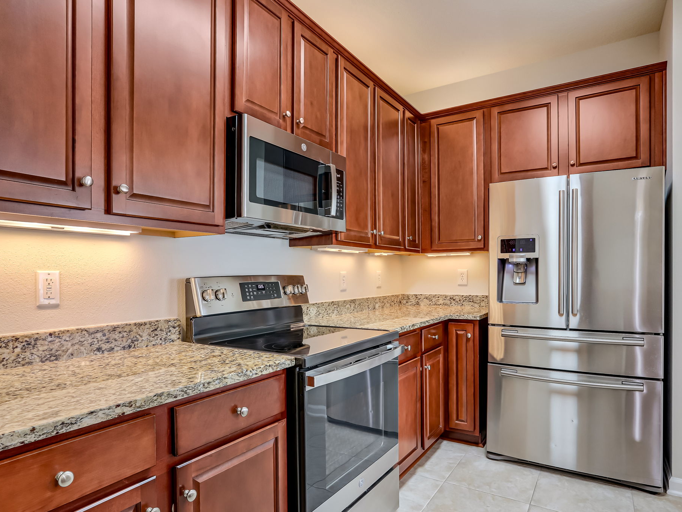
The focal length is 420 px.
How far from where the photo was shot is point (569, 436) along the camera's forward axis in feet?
7.68

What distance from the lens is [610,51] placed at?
2.87 metres

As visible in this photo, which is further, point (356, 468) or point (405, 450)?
point (405, 450)

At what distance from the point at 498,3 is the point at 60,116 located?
2334 millimetres

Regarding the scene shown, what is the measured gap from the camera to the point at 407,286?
356 centimetres

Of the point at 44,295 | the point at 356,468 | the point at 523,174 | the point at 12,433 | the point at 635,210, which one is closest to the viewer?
the point at 12,433

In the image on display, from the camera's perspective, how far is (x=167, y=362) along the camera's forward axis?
52.2 inches

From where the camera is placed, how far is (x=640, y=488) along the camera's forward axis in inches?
86.7

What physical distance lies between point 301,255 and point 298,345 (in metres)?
0.89

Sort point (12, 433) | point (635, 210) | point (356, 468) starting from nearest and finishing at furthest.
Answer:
point (12, 433) → point (356, 468) → point (635, 210)

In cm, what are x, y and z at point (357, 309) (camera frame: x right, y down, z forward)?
(11, 37, 289)

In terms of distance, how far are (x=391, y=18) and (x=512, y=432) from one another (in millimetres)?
2591

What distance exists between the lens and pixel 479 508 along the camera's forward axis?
2.04 metres

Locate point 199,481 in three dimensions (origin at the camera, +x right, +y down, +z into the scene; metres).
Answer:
(-0.37, 0.59, 1.10)

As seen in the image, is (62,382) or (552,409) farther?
(552,409)

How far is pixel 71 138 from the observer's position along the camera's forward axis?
1127 millimetres

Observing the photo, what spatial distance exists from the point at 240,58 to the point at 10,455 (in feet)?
4.74

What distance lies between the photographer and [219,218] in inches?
61.1

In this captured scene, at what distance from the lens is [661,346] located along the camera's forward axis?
2.16m

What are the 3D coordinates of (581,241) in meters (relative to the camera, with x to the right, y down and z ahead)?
(1.34, -0.08, 2.33)

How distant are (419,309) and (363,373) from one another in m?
1.56

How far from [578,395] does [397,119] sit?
2010mm

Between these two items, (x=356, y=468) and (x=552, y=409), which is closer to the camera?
(x=356, y=468)
